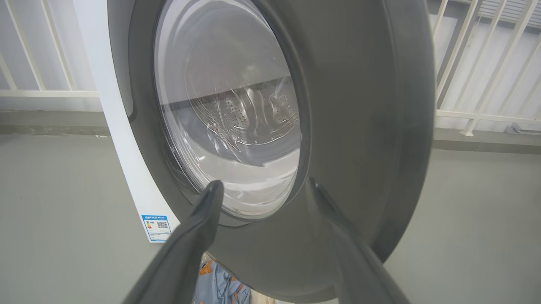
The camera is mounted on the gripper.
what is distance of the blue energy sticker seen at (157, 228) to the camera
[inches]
about 22 in
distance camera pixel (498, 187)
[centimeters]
about 98 cm
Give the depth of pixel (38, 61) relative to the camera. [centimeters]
about 101 cm
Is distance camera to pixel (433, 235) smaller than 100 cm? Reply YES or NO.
YES
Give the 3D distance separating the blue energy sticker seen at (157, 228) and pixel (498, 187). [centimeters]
about 150 cm
